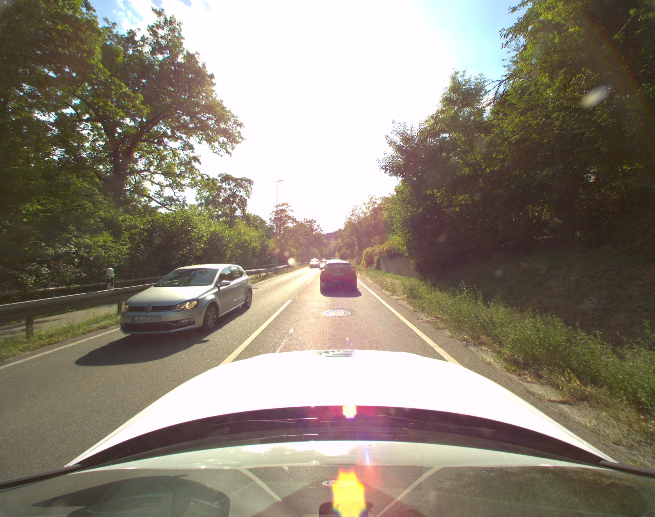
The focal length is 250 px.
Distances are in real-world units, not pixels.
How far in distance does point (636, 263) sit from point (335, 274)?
866 centimetres

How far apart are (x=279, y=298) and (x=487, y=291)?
7244mm

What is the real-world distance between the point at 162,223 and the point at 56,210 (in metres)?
4.88

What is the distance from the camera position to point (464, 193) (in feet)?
35.8

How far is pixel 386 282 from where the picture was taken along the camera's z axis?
14830 mm

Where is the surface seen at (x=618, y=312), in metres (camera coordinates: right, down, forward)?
(4.83, 0.93, 4.14)

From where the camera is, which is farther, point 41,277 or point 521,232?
point 521,232

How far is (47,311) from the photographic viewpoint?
5.02m

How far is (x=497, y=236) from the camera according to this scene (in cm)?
893

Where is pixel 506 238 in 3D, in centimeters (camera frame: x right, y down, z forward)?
(630, -67, 885)

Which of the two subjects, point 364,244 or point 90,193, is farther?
point 364,244

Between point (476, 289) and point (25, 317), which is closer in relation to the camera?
point (25, 317)

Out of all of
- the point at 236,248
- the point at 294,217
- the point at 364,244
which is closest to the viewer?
the point at 236,248

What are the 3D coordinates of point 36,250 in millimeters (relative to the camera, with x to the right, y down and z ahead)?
(-9544, -219, 7922)

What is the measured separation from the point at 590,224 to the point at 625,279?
4.02m

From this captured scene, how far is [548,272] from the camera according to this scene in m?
6.42

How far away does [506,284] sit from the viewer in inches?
275

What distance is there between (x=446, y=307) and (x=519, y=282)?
2457 mm

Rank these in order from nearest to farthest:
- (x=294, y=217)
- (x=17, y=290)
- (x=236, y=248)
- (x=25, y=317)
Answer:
(x=25, y=317) < (x=17, y=290) < (x=236, y=248) < (x=294, y=217)

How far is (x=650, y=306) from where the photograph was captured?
3.90 meters

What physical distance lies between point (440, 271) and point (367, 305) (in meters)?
5.39

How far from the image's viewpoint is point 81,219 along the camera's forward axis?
916cm

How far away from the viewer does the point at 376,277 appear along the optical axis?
59.6 feet
